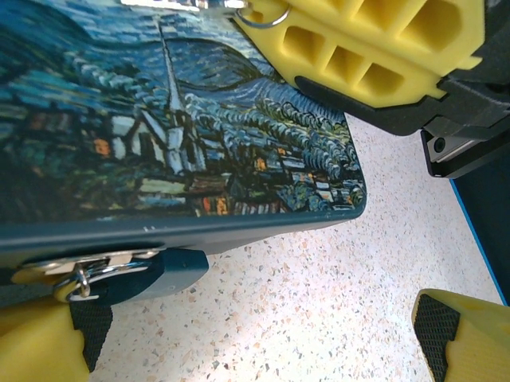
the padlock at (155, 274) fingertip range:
3.4 cm.
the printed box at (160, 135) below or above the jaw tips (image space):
Above.
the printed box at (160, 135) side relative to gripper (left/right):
Left.
